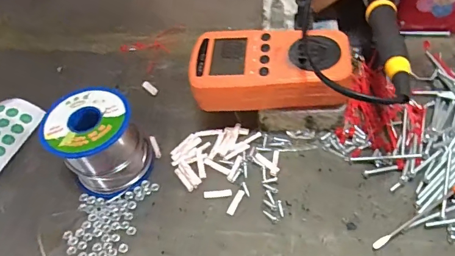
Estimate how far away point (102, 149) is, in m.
0.297
